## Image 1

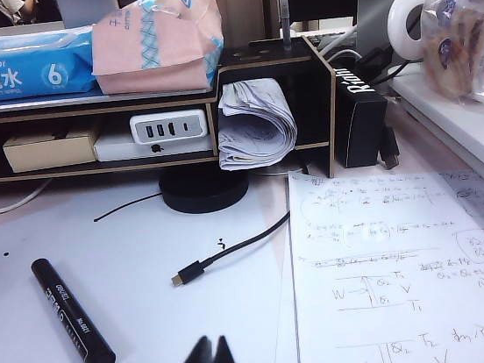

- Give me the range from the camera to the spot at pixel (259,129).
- 42.1 cm
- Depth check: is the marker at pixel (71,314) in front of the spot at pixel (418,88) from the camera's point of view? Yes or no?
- yes
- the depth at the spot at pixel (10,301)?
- 33.1 cm
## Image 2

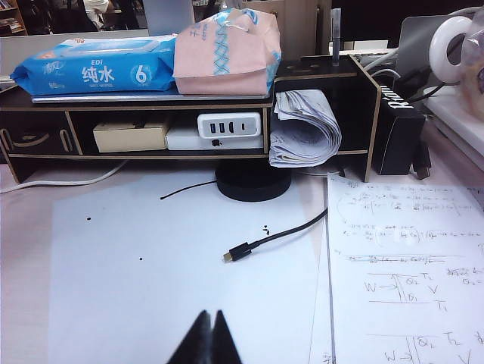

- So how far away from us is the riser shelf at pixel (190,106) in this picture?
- 40.3 cm
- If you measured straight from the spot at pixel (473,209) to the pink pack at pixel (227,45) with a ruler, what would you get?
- 32.5 cm
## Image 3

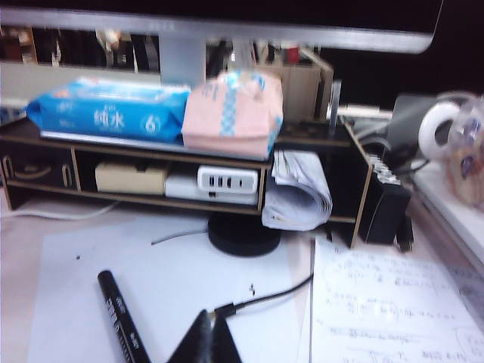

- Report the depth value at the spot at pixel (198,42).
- 52.2 cm
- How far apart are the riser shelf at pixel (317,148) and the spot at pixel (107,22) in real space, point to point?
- 32.8 cm
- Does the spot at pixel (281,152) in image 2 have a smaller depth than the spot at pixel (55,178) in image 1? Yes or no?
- yes
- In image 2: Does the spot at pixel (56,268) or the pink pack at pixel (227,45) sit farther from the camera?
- the pink pack at pixel (227,45)
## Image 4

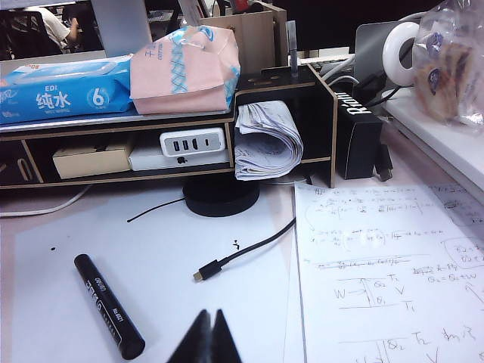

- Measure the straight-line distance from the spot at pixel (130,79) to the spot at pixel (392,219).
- 32.4 cm
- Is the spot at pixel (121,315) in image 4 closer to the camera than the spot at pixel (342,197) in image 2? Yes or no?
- yes
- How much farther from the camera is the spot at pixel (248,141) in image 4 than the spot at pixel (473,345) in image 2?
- 18.8 cm
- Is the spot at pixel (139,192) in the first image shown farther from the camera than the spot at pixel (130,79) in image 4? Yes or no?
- yes
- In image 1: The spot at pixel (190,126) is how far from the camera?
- 41.9 cm
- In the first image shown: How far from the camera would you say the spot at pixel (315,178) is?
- 44.7 cm
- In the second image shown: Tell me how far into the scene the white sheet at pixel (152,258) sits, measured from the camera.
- 33.7 cm
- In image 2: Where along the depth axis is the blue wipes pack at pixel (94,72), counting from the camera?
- 40.6 cm
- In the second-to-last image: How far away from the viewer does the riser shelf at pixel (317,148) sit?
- 51.4 cm
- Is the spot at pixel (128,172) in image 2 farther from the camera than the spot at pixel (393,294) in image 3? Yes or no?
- yes
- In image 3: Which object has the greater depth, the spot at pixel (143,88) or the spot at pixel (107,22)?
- the spot at pixel (143,88)
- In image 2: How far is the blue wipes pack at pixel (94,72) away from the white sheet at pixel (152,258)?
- 23.1 cm
